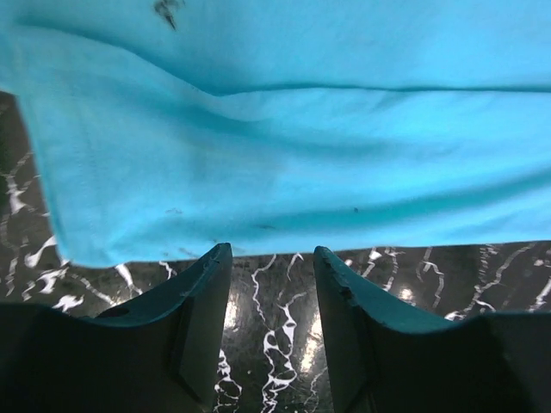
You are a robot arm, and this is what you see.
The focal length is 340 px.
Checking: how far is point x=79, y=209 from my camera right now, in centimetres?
16.9 centimetres
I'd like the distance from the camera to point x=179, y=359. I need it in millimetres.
75 millimetres
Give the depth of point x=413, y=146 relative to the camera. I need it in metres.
0.199 metres
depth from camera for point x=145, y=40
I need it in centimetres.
14.1 centimetres
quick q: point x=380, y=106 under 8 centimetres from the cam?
no
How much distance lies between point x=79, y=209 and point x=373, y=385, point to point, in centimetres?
16.2 centimetres
